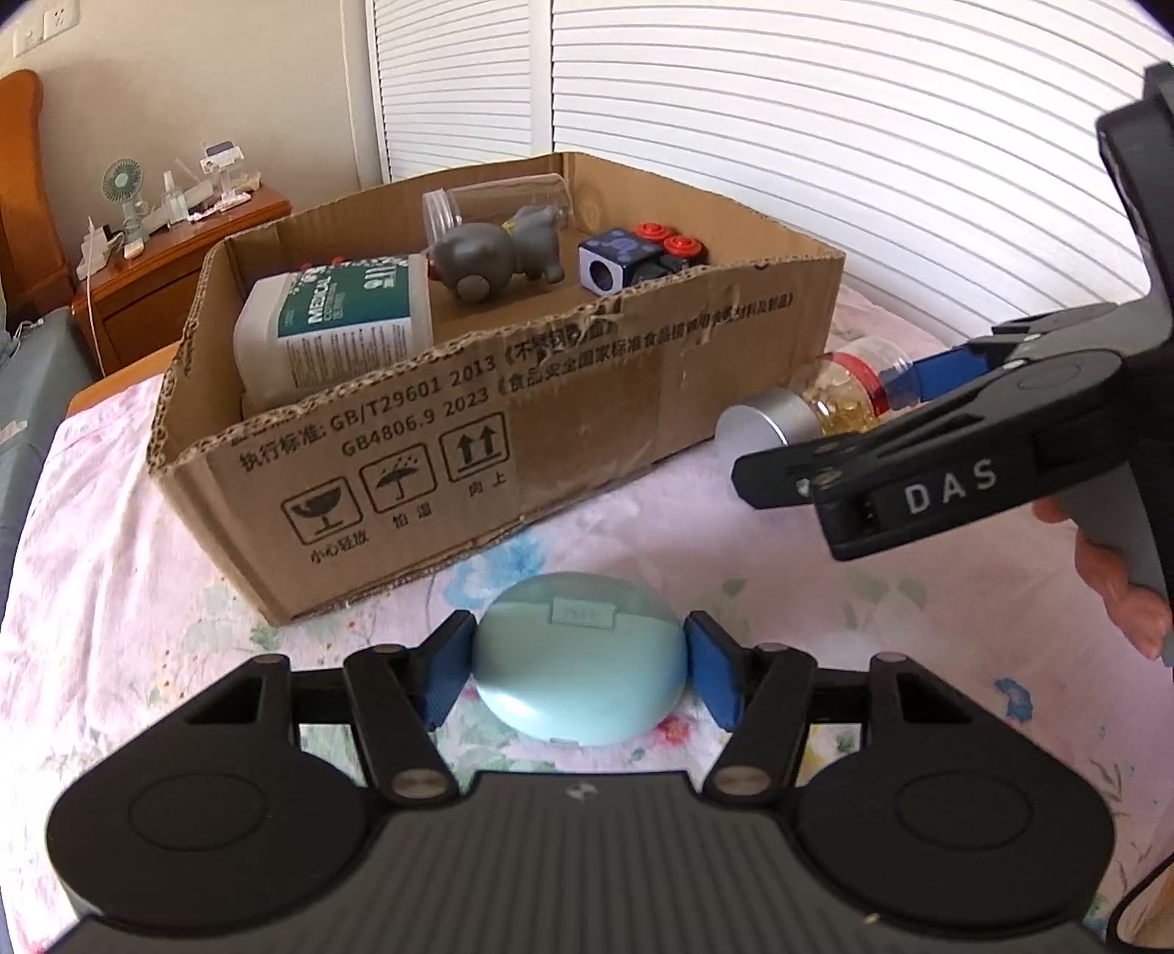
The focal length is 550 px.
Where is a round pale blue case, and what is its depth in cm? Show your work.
Position in the image: (580, 661)
Edges: (473, 645), (687, 672)
Apparent span = sqrt((687 - 473)**2 + (672 - 645)**2) = 216 px
True span ~ 5.5 cm
Depth = focal length * true span / apparent span = 550 * 5.5 / 216 = 14.0 cm
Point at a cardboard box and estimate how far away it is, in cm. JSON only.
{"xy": [588, 397], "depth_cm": 16.7}
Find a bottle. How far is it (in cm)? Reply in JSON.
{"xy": [815, 412], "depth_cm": 17.5}
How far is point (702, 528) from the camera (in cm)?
19.3
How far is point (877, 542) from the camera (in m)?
0.109
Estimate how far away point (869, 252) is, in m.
0.422
